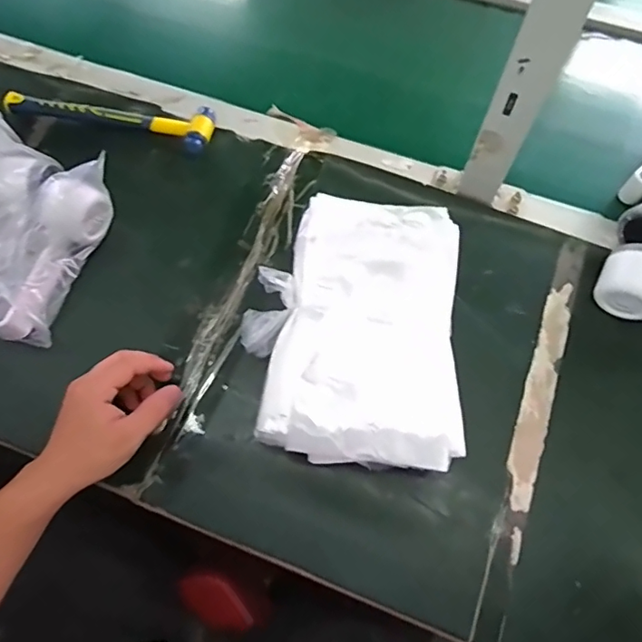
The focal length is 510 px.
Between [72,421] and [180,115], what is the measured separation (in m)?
0.376

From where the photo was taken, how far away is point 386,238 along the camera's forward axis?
482mm

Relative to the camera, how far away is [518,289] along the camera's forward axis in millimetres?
534

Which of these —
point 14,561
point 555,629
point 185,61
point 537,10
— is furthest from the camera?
point 185,61

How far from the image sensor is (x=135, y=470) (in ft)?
1.519

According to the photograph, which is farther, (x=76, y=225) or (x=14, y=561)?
(x=76, y=225)

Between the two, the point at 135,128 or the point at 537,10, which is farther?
the point at 135,128

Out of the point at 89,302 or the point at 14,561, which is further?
the point at 89,302

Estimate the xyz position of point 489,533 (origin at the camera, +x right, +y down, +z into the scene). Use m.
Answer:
(0.145, 0.184, 0.445)

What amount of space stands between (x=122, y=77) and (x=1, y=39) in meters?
0.150

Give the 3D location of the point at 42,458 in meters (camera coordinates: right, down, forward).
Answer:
(-0.226, 0.111, 0.417)

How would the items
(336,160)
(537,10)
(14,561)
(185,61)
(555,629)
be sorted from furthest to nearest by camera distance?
(185,61), (336,160), (555,629), (14,561), (537,10)

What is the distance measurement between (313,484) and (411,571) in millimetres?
107

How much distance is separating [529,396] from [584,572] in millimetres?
181

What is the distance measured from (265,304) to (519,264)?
0.886 feet

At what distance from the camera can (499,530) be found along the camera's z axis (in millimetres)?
446

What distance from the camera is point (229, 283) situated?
21.06 inches

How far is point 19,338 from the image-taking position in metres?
0.507

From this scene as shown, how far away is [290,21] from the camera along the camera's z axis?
5.540 feet

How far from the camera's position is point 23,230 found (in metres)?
0.473

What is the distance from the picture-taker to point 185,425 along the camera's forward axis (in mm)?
475

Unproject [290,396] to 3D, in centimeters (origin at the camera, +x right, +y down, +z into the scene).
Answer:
(-2.6, 6.5, 43.9)

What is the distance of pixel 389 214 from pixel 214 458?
0.279 meters
